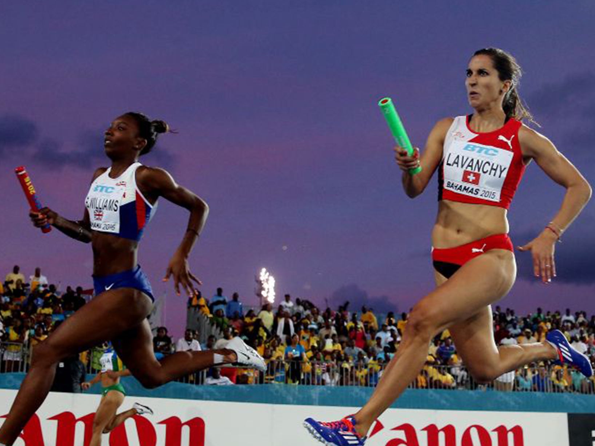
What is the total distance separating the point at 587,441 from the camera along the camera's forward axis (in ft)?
54.0

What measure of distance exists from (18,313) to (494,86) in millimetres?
11821

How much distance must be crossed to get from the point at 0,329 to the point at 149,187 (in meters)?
9.00

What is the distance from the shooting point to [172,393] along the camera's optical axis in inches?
516

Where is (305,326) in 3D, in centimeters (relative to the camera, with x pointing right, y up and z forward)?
(21, -264, 1963)

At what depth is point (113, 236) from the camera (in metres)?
5.83

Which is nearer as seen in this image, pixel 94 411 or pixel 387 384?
pixel 387 384

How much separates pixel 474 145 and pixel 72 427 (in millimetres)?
8412

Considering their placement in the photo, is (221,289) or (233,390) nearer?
(233,390)

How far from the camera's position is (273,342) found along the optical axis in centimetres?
1757

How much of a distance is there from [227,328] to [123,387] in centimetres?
624

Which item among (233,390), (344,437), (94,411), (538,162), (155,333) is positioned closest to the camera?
(344,437)

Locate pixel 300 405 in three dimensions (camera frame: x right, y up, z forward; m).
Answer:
(0.05, -3.30, 13.86)

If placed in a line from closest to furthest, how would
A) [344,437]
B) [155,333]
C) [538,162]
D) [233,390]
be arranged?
[344,437]
[538,162]
[233,390]
[155,333]

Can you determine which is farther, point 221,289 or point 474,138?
point 221,289

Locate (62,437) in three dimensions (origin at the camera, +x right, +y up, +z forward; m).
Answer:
(-3.44, -3.14, 11.22)

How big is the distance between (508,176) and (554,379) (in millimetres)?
13750

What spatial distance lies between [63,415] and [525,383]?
34.3ft

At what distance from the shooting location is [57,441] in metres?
11.1

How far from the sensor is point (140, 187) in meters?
5.88

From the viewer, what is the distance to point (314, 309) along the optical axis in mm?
21911

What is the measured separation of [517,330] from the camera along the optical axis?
964 inches

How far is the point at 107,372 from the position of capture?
406 inches
